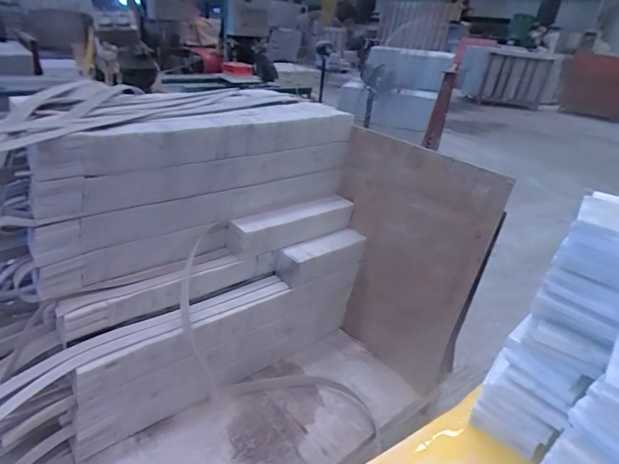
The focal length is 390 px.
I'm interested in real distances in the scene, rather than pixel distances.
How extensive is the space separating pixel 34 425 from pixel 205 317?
494 mm

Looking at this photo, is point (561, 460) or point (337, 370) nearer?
point (561, 460)

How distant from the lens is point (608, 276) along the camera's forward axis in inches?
18.92

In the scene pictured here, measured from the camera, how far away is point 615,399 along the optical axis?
0.38 meters

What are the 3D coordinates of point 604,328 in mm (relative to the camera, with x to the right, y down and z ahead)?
(372, 122, 498)

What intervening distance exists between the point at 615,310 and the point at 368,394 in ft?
3.37

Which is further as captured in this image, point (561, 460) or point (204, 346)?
point (204, 346)

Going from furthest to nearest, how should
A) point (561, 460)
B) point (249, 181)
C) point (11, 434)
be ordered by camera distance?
1. point (249, 181)
2. point (11, 434)
3. point (561, 460)

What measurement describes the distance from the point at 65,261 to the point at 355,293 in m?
1.02

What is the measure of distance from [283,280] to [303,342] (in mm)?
318

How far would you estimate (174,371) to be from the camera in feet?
3.90

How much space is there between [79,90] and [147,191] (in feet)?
1.55

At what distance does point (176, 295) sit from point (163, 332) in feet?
0.38

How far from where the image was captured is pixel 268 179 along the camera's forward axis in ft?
4.57

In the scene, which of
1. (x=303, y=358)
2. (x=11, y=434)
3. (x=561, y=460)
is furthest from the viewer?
(x=303, y=358)

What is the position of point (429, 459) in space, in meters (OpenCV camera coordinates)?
(0.188, 0.355, 0.616)

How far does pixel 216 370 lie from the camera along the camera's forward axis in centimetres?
128.1

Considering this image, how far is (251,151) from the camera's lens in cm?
129.0

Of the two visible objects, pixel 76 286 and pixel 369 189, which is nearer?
pixel 76 286

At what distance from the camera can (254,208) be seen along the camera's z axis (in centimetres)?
137.7

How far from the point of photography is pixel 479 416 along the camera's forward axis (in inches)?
26.21

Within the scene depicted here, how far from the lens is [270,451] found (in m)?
1.17

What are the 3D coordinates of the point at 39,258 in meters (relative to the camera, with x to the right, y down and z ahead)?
(-0.690, 0.067, 1.009)
